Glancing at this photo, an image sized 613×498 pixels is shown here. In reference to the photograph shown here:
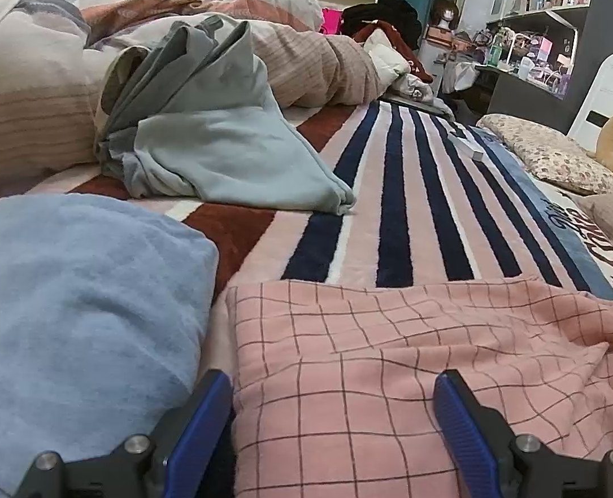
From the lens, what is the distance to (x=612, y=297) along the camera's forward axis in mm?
331

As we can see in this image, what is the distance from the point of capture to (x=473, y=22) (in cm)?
219.8

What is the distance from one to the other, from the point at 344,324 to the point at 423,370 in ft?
0.16

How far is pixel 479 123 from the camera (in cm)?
125.0

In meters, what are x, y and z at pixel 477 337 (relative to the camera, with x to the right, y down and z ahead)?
(0.087, 0.044, 0.157)

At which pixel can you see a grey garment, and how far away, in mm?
[223, 140], 367 mm

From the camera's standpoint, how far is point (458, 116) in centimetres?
177.9

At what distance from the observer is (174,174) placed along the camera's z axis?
13.07 inches

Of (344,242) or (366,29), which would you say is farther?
(366,29)

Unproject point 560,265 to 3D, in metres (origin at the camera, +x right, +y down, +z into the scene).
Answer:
(0.341, 0.014, 0.375)

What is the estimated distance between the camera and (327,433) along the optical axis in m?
0.10

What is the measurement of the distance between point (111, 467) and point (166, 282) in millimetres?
110

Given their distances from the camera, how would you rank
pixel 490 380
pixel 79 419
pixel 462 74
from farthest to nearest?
pixel 462 74 > pixel 490 380 > pixel 79 419

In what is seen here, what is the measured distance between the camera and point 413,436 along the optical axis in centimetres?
9.8

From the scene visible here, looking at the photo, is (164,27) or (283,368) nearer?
(283,368)

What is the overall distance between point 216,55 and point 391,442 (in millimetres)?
415

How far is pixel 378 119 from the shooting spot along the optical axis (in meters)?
0.86
